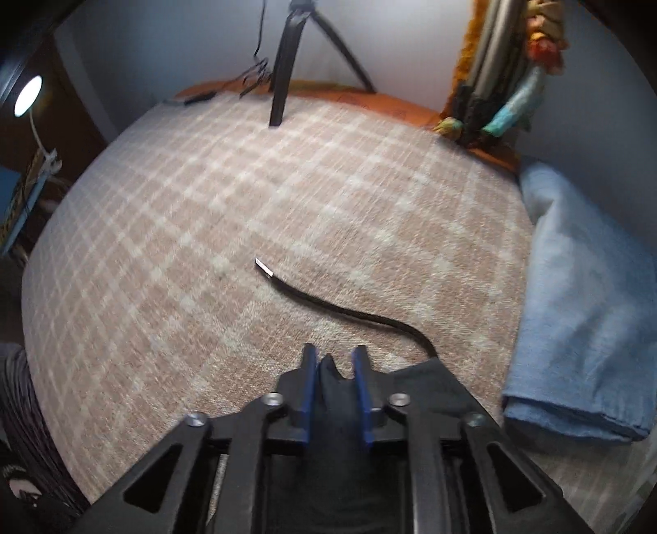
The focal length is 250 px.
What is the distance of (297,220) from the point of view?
0.191m

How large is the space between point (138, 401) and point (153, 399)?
0.019 metres

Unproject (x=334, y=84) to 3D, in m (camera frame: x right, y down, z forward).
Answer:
(0.005, -0.307, 0.302)

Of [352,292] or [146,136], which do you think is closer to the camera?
[352,292]

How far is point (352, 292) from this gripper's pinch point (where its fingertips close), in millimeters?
50

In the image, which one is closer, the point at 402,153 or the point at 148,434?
the point at 148,434

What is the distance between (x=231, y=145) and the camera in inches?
9.44

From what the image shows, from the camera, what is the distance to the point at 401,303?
16.2 cm

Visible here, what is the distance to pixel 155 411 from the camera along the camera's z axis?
0.136 m

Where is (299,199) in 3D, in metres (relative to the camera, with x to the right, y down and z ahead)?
(-0.025, -0.069, 0.200)

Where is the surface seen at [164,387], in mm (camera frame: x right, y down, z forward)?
(-120, 75, 143)

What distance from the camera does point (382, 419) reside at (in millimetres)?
75

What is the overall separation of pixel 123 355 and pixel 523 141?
49.1cm

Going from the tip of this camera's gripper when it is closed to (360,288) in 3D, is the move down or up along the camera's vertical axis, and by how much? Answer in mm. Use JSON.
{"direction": "up", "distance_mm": 33}

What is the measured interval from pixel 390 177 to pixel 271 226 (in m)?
0.112

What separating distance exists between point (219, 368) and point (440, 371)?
135mm

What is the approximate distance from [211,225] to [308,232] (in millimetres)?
85

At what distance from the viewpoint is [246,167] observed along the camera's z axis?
22.1 centimetres

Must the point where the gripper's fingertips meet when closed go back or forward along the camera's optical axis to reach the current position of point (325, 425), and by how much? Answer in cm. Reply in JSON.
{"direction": "back", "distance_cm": 2.3}

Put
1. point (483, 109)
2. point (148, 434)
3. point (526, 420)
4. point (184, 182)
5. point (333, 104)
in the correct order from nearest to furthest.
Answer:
point (526, 420) → point (148, 434) → point (483, 109) → point (184, 182) → point (333, 104)

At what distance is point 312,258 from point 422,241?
8.3 cm

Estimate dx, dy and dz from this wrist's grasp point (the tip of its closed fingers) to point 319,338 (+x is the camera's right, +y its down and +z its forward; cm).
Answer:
(-0.8, -0.3, 2.7)

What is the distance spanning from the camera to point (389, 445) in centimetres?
6.7

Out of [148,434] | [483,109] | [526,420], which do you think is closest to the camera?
[526,420]

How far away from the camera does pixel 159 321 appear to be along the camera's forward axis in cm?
16.3

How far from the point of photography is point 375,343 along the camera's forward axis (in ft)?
0.502
